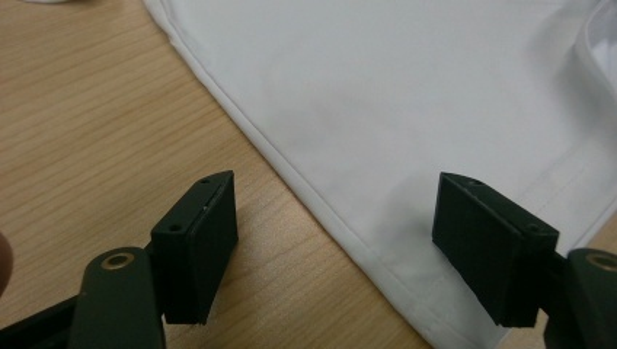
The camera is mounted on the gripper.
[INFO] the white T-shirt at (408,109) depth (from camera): 134 millimetres
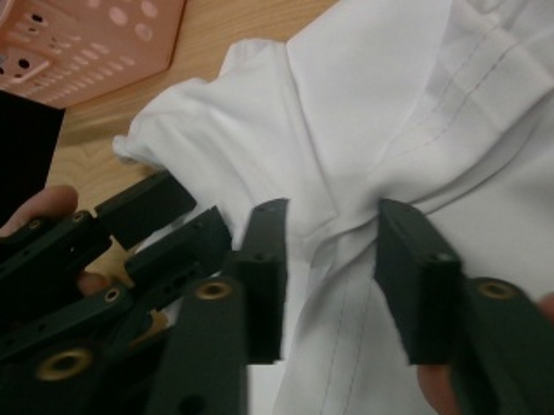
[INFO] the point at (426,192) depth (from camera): 88 millimetres
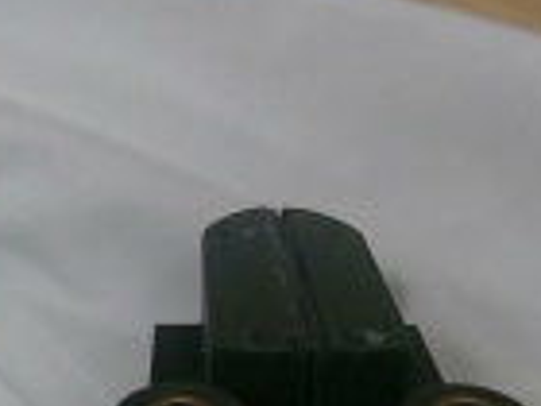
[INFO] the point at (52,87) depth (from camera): 150 millimetres
